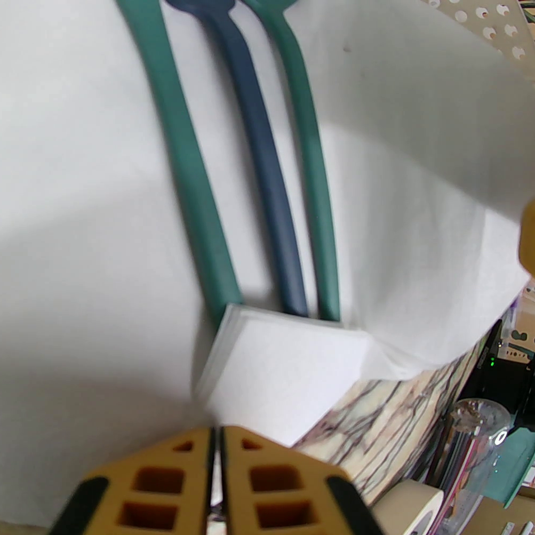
### Looking at this frame, how far are the fingertips from the dark blue handle?
11.2cm

